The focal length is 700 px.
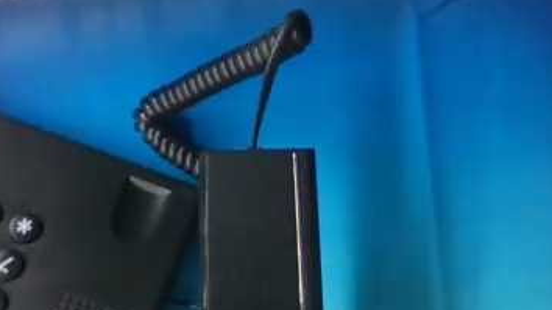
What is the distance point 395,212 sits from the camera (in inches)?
13.33

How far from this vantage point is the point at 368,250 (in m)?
0.337

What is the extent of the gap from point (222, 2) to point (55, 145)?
0.358ft

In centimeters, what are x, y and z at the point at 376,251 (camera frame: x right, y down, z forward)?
(4.9, 4.7, 33.7)

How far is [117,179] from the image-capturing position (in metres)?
0.280

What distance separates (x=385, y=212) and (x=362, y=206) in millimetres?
12

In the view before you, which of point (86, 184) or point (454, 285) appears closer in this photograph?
point (86, 184)

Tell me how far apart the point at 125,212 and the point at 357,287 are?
12.2 cm

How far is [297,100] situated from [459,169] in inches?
3.35

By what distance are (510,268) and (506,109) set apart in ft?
0.252

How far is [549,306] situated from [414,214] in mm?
79

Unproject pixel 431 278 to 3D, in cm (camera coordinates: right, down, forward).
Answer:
(7.5, 5.9, 33.7)

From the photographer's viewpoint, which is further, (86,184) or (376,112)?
(376,112)

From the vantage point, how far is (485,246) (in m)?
0.339

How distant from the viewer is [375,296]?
336mm

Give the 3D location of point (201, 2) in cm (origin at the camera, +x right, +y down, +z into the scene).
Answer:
(-3.5, -7.2, 33.9)

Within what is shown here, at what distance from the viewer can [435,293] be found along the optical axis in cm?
33.7

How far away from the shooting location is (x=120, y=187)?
11.01 inches

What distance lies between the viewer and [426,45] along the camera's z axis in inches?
13.53

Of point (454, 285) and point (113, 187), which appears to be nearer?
point (113, 187)

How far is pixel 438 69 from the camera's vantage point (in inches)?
13.50
